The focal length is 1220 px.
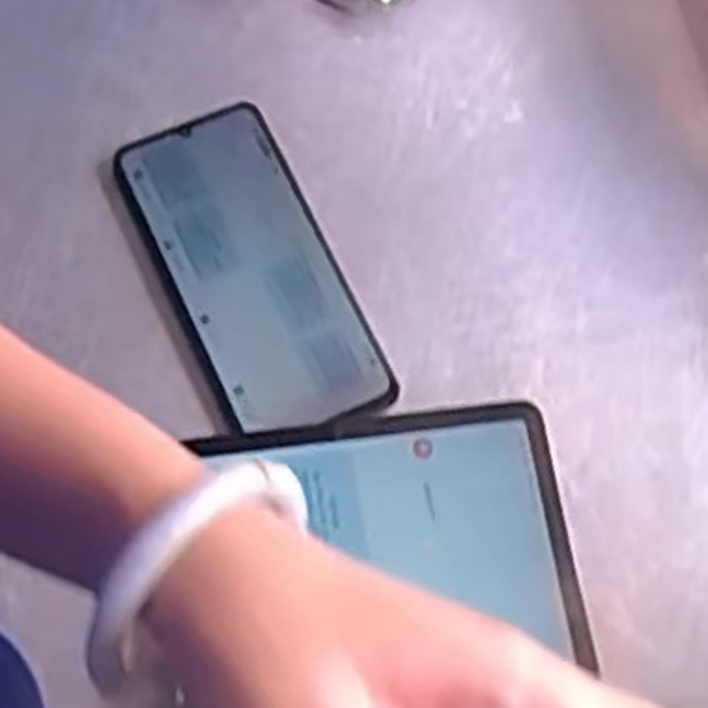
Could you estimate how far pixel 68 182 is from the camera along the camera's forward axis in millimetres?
582

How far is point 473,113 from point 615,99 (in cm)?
10.3

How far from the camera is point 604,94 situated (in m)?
0.677

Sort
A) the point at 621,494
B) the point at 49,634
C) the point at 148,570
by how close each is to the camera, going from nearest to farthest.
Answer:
the point at 148,570
the point at 49,634
the point at 621,494

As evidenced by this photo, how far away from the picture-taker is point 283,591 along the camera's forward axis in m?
0.255

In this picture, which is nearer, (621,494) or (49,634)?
(49,634)

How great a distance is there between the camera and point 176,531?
26.2 centimetres

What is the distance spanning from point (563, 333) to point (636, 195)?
95 millimetres

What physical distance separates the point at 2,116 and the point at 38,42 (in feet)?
0.143

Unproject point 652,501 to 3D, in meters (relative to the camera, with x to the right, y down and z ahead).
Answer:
(0.135, 0.066, 0.572)

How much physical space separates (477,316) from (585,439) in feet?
0.246

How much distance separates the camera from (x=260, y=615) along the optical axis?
0.820 feet

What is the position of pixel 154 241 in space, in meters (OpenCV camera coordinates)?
(-0.095, -0.053, 0.574)

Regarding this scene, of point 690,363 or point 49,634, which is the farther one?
point 690,363

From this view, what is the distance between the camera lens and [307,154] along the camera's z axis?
1.960ft

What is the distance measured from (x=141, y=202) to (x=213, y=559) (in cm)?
34.7

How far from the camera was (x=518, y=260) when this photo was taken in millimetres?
604

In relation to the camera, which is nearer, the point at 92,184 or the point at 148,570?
the point at 148,570

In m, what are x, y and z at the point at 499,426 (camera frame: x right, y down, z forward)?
(0.064, 0.032, 0.549)

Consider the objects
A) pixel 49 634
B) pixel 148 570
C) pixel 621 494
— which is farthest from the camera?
pixel 621 494

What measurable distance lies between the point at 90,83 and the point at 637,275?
0.287 meters

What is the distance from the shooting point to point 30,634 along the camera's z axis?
512mm

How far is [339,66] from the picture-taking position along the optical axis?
2.039ft
